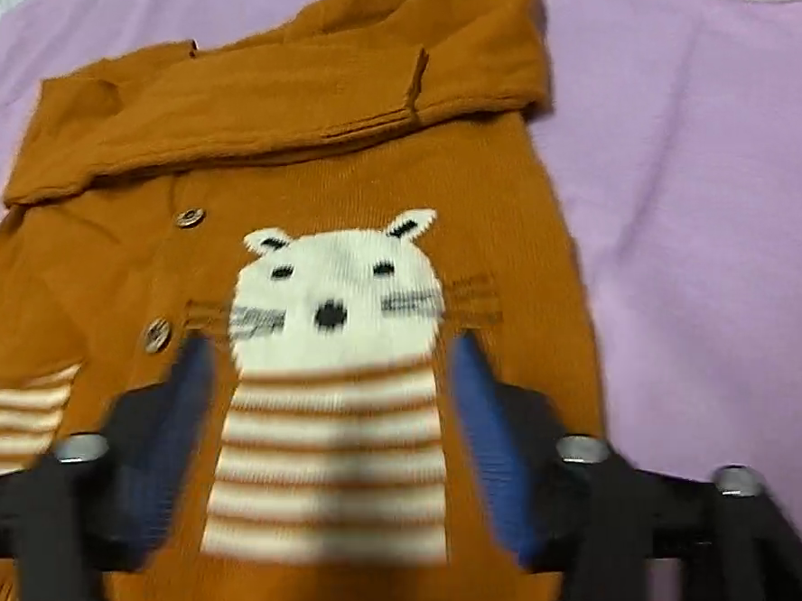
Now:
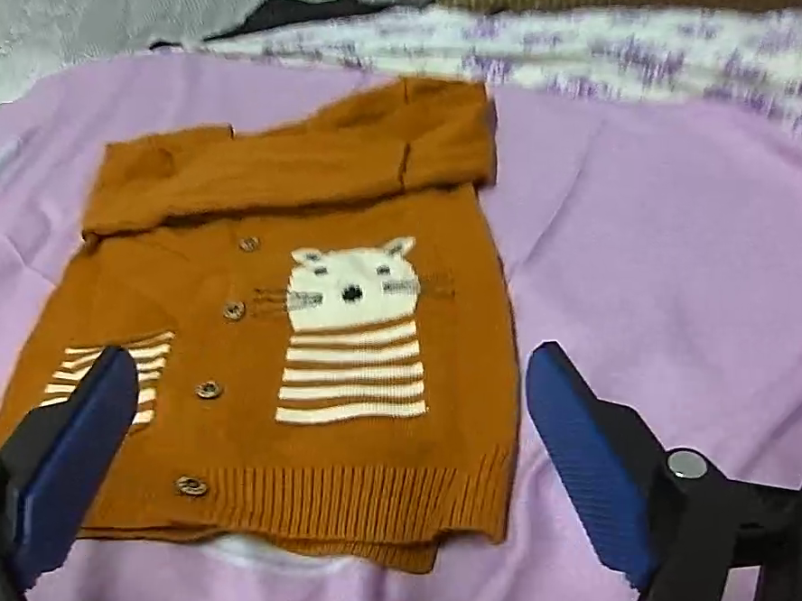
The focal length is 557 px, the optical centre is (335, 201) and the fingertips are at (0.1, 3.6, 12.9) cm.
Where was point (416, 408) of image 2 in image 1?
[432, 544]
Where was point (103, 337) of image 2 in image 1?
[2, 364]
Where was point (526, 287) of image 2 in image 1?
[620, 299]
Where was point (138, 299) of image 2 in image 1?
[48, 303]
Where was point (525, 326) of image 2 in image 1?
[619, 379]
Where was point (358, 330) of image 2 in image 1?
[339, 383]
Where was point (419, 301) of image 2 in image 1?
[441, 331]
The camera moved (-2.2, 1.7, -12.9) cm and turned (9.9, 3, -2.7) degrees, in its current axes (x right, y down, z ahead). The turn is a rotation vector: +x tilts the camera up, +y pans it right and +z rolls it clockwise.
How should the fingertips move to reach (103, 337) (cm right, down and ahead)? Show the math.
Match in image 1: (2, 364)
Lens distortion: too large to triangulate
Depth by eye ≈ 32.0 cm
Right of the camera ≈ -14.5 cm
Down from the camera ≈ 8.6 cm
From the fingertips = (right, down, depth) - fingertips = (-14.5, 8.6, 32.0) - (0.1, 3.6, 12.9) = (-14.6, 5.0, 19.1) cm
Between the fingers? no
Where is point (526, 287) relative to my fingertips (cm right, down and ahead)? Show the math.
Match in image 1: (620, 299)
Lens distortion: noticeable, but triangulation still works here
With the camera's turn undone = (620, 299) rotated by (-9.9, -3, 2.7) degrees = (590, 412)
Disparity in y = 412 - 287 = 125 px
Pixels from centre = 412 - 201 = 211 px
Depth = (focal length * move down - pixels from centre * move ahead) / disparity = (557 * 1.7 - 211 * (-12.9)) / 125 = (946.9 - (-2721.9)) / 125 = 3668.8 / 125 = 29.4 cm
Right of the camera ≈ 10.6 cm
Down from the camera ≈ 4.8 cm
From the fingertips = (right, down, depth) - fingertips = (10.6, 4.8, 29.4) - (0.1, 3.6, 12.9) = (10.5, 1.2, 16.5) cm
Between the fingers? no
